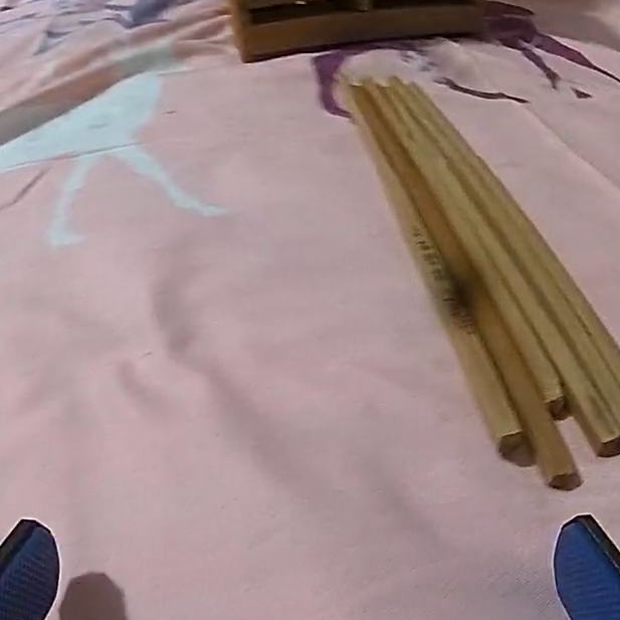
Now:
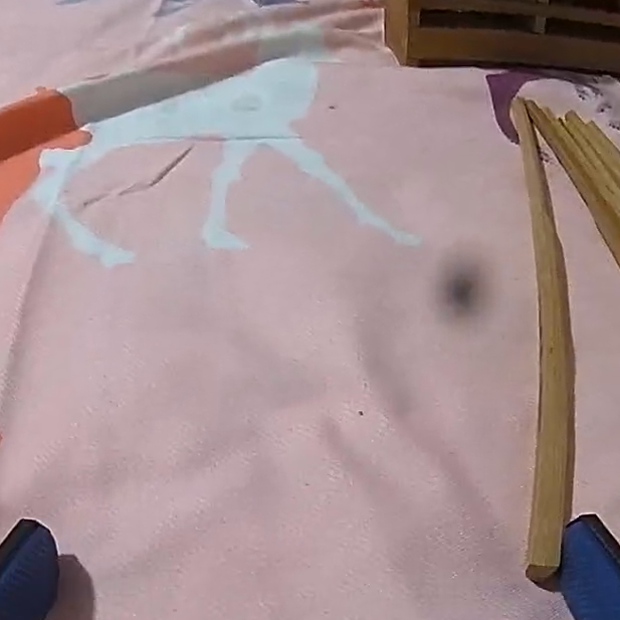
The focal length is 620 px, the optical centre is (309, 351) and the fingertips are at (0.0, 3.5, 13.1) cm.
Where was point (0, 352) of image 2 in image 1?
out of view
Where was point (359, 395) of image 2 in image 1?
[150, 339]
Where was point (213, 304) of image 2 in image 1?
[50, 289]
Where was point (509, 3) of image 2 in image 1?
out of view
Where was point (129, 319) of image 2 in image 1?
out of view
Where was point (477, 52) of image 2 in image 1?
[310, 39]
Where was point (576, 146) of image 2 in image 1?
[387, 104]
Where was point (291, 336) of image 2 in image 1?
[105, 302]
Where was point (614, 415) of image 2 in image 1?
[385, 324]
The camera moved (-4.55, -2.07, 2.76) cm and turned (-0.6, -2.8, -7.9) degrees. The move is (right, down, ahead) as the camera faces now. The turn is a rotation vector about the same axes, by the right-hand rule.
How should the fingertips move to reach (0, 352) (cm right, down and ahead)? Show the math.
In image 1: out of view, so can't triangulate
Estimated depth ≈ 15.3 cm
Right of the camera ≈ -8.4 cm
Down from the camera ≈ 0.0 cm
Offset = (right, down, depth) - fingertips = (-8.4, 0.0, 15.3) - (0.0, 3.5, 13.1) = (-8.4, -3.5, 2.2) cm
Between the fingers? no
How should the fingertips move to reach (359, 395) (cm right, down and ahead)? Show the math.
In image 1: (150, 339)
Lens distortion: small
Without the rotation = (150, 339) rotated by (0.6, 2.8, 7.9) degrees = (185, 313)
Disparity in x = 185 - 359 = -174 px
Pixels from centre = 185 - 309 = -124 px
Depth = (focal length · move right - pixels from centre · move ahead) / disparity = (620 · (-4.55) - (-124) · 2.76) / (-174) = (-2821 - (-342.24)) / (-174) = -2478.76 / (-174) = 14.2 cm
Right of the camera = (x - centre x) · depth / focal length = (359 - 309) · 14.2 / 620 = 1.1 cm
Down from the camera = (y - centre y) · depth / focal length = (395 - 351) · 14.2 / 620 = 1.0 cm
Offset = (right, down, depth) - fingertips = (1.1, 1.0, 14.2) - (0.0, 3.5, 13.1) = (1.1, -2.5, 1.1) cm
Between the fingers? no
